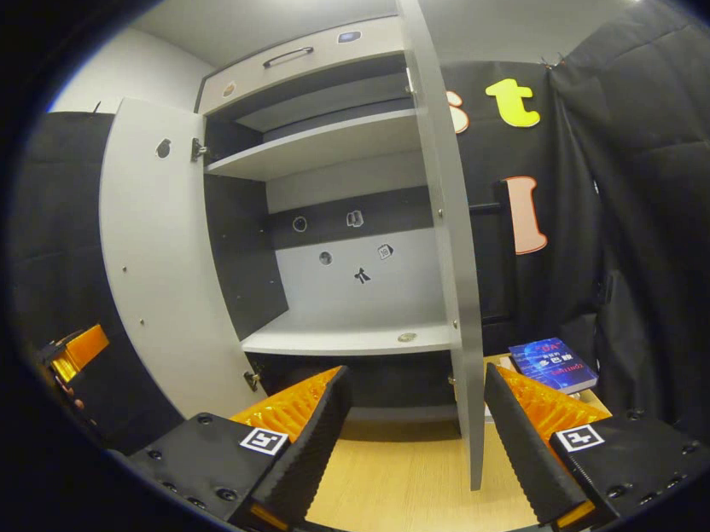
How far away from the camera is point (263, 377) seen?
66.1 cm

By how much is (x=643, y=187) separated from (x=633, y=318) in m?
0.520

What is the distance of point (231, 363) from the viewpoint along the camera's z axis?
58.8cm

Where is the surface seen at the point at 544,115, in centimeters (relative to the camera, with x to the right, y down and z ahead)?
(70.9, -68.8, 72.4)

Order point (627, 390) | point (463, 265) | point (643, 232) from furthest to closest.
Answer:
point (627, 390) → point (643, 232) → point (463, 265)

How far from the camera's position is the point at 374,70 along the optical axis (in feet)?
1.341

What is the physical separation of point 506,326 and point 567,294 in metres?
0.287

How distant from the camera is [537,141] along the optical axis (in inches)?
29.96

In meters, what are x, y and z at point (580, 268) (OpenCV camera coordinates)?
(0.831, 0.019, 0.761)

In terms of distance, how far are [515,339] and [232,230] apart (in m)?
1.092

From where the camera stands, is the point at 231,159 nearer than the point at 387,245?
Yes

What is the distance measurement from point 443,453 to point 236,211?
34.72 inches

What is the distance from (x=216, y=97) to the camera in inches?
18.71

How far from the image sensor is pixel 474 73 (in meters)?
0.777

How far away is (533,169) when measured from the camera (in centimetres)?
78.7

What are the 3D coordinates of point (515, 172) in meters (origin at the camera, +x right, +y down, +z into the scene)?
(0.566, -0.391, 0.811)

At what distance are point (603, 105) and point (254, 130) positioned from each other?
43.11 inches

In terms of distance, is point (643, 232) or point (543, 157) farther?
point (543, 157)

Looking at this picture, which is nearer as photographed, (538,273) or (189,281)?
(189,281)

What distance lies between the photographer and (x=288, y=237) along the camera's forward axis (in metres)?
0.823

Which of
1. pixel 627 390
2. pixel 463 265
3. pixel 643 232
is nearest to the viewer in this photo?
pixel 463 265

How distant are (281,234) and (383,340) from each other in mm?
488

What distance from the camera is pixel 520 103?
0.747m
